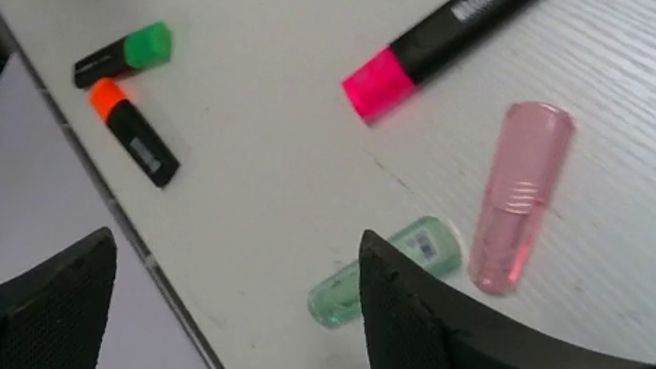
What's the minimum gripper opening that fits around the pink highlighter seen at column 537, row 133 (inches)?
1.0
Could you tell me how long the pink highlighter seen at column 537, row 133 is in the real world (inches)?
3.4
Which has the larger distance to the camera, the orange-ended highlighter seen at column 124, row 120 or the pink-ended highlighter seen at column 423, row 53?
orange-ended highlighter
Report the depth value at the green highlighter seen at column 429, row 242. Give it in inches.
10.5
